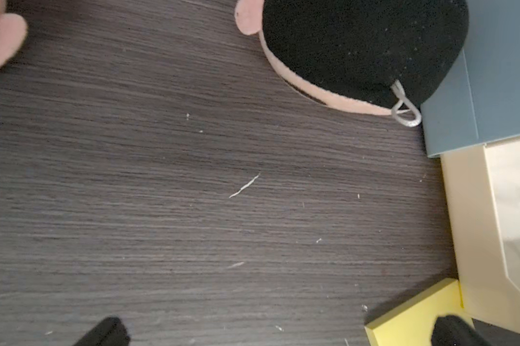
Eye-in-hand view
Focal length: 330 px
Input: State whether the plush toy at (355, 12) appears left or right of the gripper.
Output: right
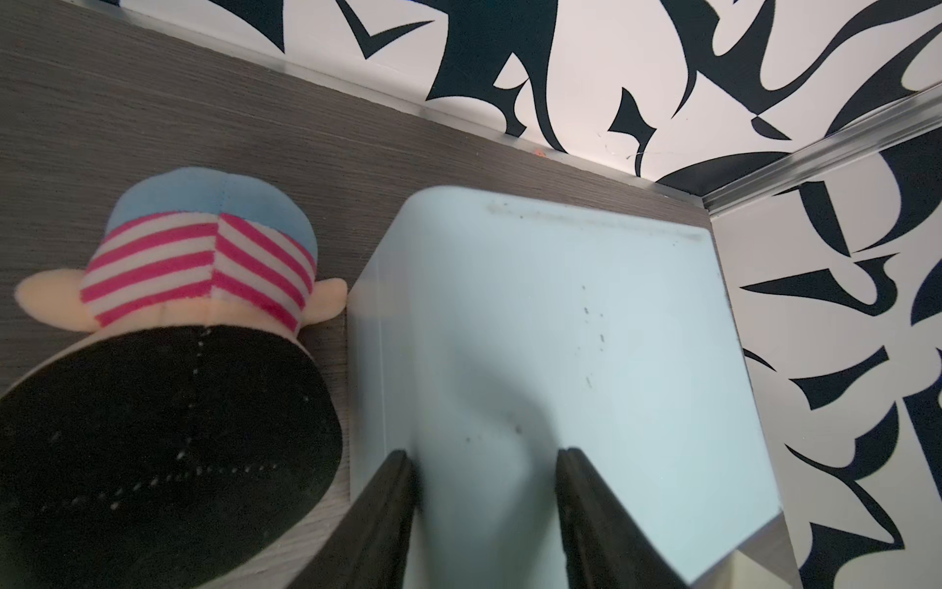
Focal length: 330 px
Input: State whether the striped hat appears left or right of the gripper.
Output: left
